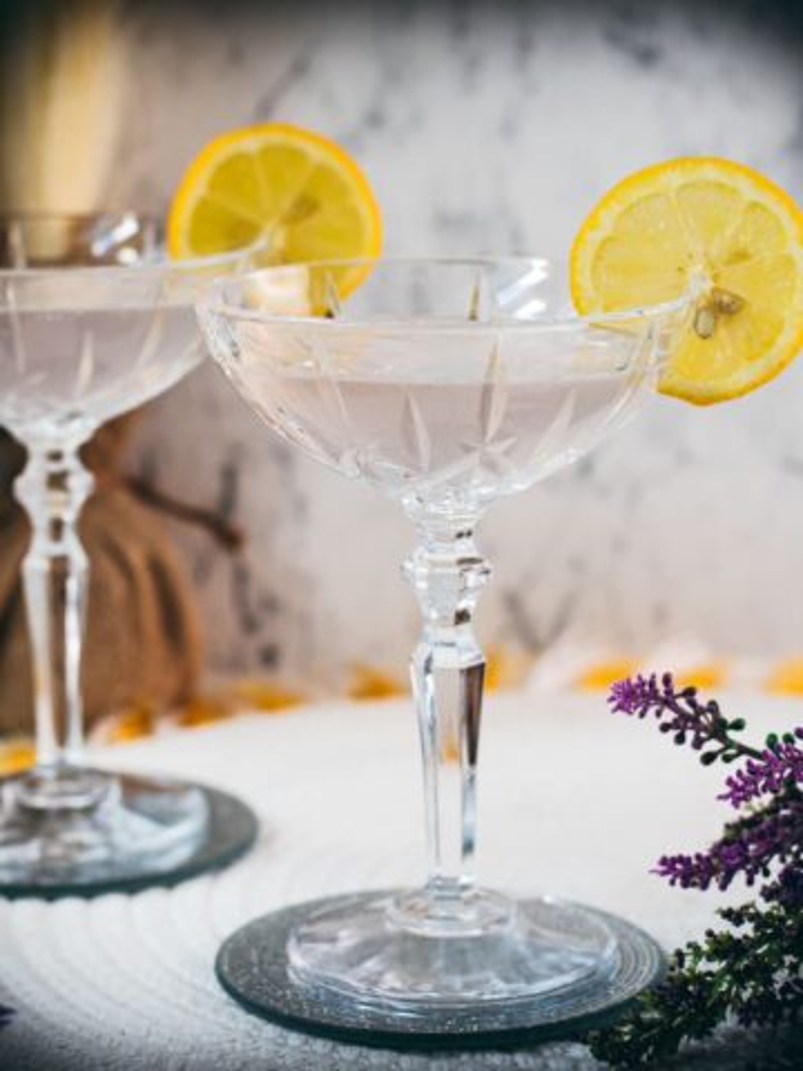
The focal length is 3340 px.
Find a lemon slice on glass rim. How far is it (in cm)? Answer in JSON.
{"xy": [277, 201], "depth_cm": 82.4}
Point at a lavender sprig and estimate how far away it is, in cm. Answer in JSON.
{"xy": [683, 717], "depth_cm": 66.3}
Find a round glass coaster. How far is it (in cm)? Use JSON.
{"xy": [436, 971], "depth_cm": 71.3}
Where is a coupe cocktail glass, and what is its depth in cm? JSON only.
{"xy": [442, 454], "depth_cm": 68.2}
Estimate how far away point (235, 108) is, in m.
1.104
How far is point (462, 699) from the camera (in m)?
0.718
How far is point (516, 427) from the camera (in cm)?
67.9
